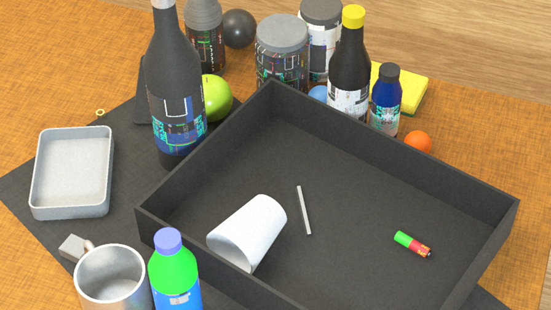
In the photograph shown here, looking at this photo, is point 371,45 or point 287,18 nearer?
point 287,18

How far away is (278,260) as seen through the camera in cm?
116.7

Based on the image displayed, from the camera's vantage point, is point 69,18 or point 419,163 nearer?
point 419,163

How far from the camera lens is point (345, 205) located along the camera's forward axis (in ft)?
4.029

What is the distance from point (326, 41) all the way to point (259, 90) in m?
0.135

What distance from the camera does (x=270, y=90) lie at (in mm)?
1306

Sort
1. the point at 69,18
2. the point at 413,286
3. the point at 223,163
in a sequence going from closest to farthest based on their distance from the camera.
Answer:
the point at 413,286 → the point at 223,163 → the point at 69,18

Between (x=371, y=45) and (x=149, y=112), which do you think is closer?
(x=149, y=112)

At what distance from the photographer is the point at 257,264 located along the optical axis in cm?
112.7

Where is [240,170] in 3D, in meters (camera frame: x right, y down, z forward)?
(-0.051, 0.022, 1.273)

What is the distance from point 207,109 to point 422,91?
328 millimetres

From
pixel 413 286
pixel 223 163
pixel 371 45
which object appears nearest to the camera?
pixel 413 286

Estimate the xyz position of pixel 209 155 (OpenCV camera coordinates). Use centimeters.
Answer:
(-9.3, 0.1, 123.7)

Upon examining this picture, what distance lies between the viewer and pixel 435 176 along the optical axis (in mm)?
1206

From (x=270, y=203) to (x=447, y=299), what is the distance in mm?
260

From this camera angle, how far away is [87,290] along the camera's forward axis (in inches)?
44.07

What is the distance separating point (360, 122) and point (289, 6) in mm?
557

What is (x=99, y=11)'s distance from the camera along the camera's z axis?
1.522 meters

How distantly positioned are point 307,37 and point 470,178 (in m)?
0.319

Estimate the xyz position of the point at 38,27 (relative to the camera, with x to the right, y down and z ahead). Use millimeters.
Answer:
(-402, -216, 1496)

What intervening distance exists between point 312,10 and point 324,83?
13.4 cm

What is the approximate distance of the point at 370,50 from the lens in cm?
173.3

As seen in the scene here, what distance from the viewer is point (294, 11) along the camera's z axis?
173.0cm
